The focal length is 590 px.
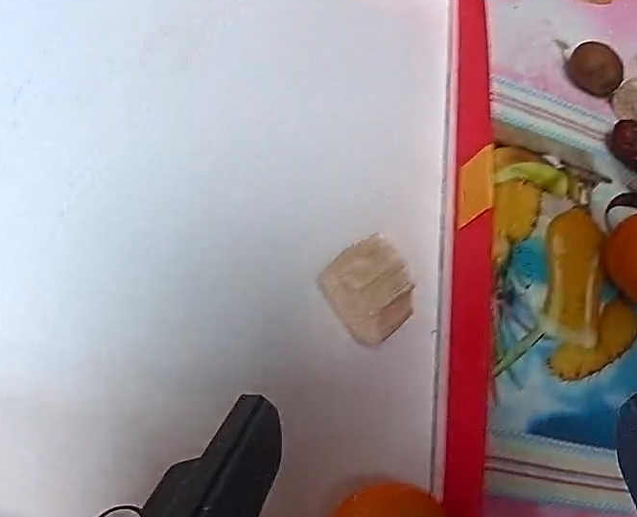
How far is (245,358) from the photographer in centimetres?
17.1

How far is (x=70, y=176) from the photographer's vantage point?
0.183 metres

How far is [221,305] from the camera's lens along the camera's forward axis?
0.176m

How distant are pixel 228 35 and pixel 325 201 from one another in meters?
0.080

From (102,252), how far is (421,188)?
0.111m

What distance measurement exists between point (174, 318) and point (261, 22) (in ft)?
0.405

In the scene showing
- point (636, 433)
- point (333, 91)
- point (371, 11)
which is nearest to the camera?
point (636, 433)

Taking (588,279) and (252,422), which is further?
(588,279)

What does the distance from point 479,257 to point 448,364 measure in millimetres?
34

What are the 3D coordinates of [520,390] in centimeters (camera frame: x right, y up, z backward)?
(6.6, -4.5, -18.4)

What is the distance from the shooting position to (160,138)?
0.195m

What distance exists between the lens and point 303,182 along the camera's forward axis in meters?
0.198

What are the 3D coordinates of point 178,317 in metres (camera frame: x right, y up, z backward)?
(-0.042, -0.017, -0.173)

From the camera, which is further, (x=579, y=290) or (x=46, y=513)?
(x=579, y=290)

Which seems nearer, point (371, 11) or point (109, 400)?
point (109, 400)

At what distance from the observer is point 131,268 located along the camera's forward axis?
0.176 m

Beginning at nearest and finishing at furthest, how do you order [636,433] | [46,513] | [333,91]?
[636,433] → [46,513] → [333,91]

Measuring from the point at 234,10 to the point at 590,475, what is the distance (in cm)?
22.0

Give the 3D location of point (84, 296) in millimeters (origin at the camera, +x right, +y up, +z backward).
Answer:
(-72, -12, -170)

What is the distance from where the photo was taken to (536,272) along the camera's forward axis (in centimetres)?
20.3

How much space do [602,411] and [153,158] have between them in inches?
6.95

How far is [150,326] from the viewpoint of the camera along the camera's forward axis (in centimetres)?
17.0

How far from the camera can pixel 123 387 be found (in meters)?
0.162
